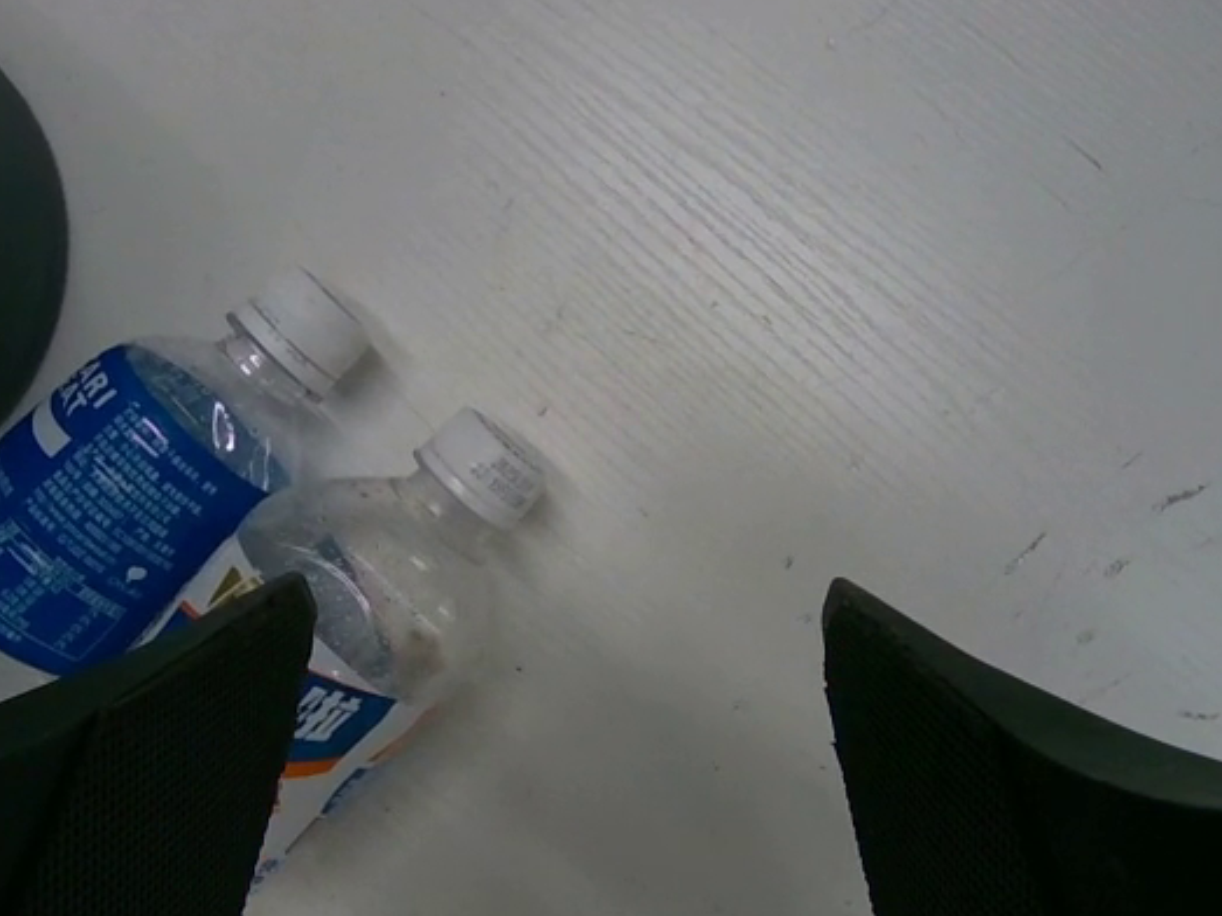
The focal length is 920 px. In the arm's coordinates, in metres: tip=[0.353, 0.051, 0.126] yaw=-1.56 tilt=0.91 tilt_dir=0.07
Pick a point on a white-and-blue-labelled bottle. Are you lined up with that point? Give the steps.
White-and-blue-labelled bottle: at (382, 564)
Where the gripper would land if lowered straight down: (612, 563)
Offset right in the picture ≈ -0.049 m
Offset up in the picture ≈ 0.003 m
Picture right, in the arm's axes = (cos(yaw), sin(yaw)) = (cos(-1.56), sin(-1.56)) = (0.011, -1.000)
Picture up, in the arm's axes = (-sin(yaw), cos(yaw)) = (1.000, 0.011)
Move = offset right * picture right + offset up * picture up = -0.049 * (0.011, -1.000) + 0.003 * (1.000, 0.011) = (0.002, 0.049) m
Goal = tip + move = (0.353, 0.051) + (0.002, 0.049) = (0.355, 0.100) m
Length of the move = sqrt(0.002^2 + 0.049^2) = 0.049 m
Lined up (within 0.02 m)? 0.049 >= 0.02, so no
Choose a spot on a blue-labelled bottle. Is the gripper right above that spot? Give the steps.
Blue-labelled bottle: at (89, 494)
Where the gripper would land if lowered straight down: (612, 563)
Offset right in the picture ≈ -0.118 m
Offset up in the picture ≈ 0.017 m
Picture right, in the arm's axes = (cos(yaw), sin(yaw)) = (cos(-1.56), sin(-1.56)) = (0.011, -1.000)
Picture up, in the arm's axes = (-sin(yaw), cos(yaw)) = (1.000, 0.011)
Move = offset right * picture right + offset up * picture up = -0.118 * (0.011, -1.000) + 0.017 * (1.000, 0.011) = (0.016, 0.118) m
Goal = tip + move = (0.353, 0.051) + (0.016, 0.118) = (0.369, 0.169) m
Length of the move = sqrt(0.016^2 + 0.118^2) = 0.119 m
Lined up (within 0.02 m)? 0.119 >= 0.02, so no
